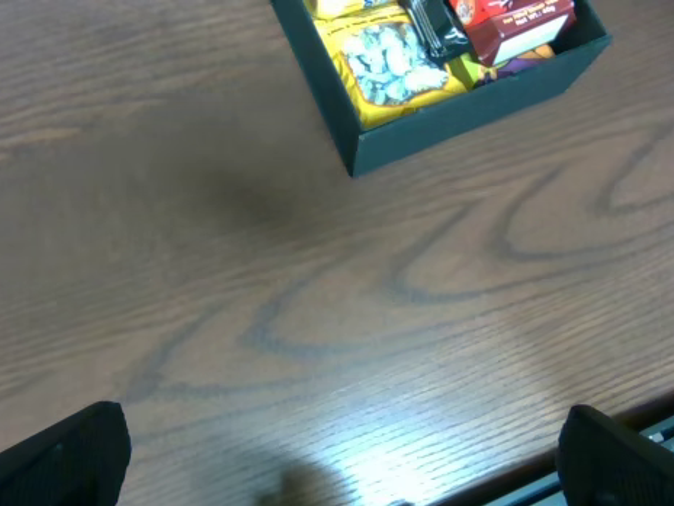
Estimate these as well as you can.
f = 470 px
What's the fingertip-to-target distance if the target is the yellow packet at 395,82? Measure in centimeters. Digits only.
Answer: 32.5
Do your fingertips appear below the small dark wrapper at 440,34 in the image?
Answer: yes
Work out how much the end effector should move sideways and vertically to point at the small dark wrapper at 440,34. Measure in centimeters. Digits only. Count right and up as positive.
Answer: +7.7, +7.1
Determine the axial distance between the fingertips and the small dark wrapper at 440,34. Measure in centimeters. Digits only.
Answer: 32.8
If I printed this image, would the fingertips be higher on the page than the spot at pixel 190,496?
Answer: yes
